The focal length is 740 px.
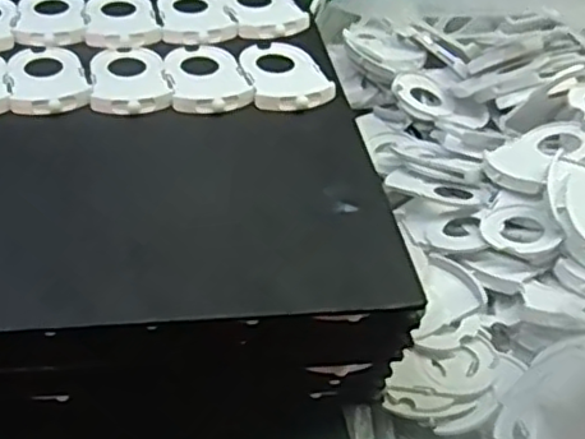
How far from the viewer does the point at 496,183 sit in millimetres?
603

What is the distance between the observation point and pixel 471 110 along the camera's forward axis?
69.0 cm

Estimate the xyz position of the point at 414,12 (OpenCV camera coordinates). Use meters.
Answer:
(0.110, -0.197, 0.772)

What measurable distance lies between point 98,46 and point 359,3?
316 millimetres

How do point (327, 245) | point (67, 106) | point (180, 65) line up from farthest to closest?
point (180, 65)
point (67, 106)
point (327, 245)

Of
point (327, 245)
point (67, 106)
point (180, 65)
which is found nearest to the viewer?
point (327, 245)

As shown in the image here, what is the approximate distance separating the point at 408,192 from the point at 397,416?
192 millimetres

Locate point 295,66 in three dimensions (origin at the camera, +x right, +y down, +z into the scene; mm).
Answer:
(-1, -112, 578)

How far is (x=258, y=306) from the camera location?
0.43 metres

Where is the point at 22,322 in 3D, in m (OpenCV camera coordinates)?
(-0.146, 0.055, 0.381)

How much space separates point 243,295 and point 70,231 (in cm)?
11.0

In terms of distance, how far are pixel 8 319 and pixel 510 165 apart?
1.301ft

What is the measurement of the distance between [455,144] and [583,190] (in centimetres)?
11.1

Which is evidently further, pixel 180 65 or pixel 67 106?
pixel 180 65

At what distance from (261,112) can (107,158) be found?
4.62 inches

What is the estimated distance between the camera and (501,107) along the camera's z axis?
26.43 inches

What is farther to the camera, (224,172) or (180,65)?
(180,65)

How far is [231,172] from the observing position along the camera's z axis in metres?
0.49

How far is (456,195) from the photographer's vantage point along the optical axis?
0.61 meters

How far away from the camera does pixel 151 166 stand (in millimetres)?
483

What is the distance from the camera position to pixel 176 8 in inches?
24.71

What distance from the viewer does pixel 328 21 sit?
780mm
